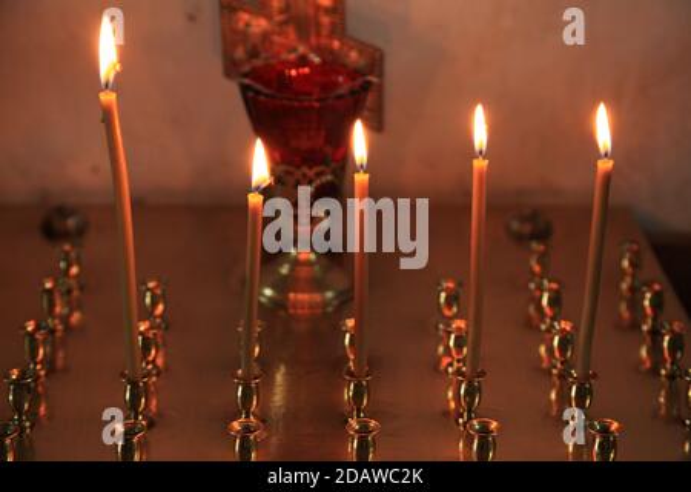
(1) Depth estimate for the lit candle @ <120, 194>, please. (in feet)
Solution: 3.6 feet
(2) What's the distance to the brass lamp base from the camera position in feet?
Solution: 4.3 feet
(3) So how far away from us is pixel <538, 360> in this picture in feet?
Solution: 4.1 feet
(4) Tell me: pixel <650, 42> or pixel <532, 414>, which is nearer the camera?
Solution: pixel <532, 414>
(5) Estimate depth: pixel <307, 385>. (in feet)
Solution: 4.0 feet
